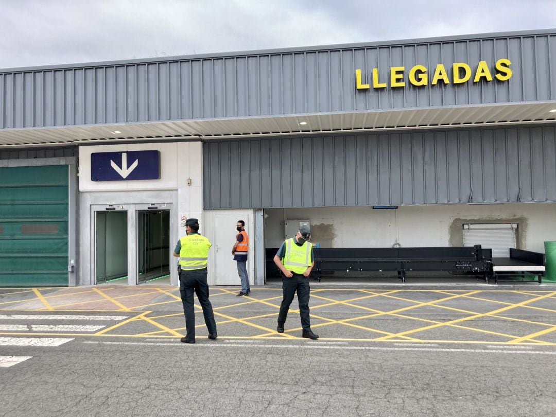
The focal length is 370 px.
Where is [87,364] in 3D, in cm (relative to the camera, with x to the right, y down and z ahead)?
(-250, 204, 490)

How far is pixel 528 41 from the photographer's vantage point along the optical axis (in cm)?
930

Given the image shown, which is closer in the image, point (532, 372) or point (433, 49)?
point (532, 372)

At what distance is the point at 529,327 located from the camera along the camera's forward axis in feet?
21.2

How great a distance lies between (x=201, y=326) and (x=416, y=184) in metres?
7.41

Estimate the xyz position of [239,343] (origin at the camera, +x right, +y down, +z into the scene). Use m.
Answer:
(-0.59, 2.06, 5.71)

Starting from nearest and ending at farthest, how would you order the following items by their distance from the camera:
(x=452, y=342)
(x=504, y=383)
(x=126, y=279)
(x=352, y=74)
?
(x=504, y=383)
(x=452, y=342)
(x=352, y=74)
(x=126, y=279)

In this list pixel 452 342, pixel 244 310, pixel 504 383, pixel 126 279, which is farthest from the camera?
pixel 126 279

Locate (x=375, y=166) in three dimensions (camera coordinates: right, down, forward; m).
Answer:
(2.89, -1.26, 11.09)

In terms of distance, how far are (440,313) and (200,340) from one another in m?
4.81

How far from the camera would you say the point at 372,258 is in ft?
38.4

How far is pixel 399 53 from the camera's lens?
952 cm

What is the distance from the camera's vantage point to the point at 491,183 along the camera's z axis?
10.8 metres

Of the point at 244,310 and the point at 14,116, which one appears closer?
the point at 244,310

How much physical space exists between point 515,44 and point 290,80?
5636 millimetres

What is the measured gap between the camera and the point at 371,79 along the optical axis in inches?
376

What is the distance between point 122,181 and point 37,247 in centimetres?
355

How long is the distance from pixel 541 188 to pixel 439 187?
9.19 feet

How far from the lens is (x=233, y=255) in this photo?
31.7 ft

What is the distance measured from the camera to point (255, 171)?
1139 centimetres

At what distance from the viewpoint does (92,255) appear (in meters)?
11.9

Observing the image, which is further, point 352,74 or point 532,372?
point 352,74

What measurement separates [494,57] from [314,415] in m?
9.53
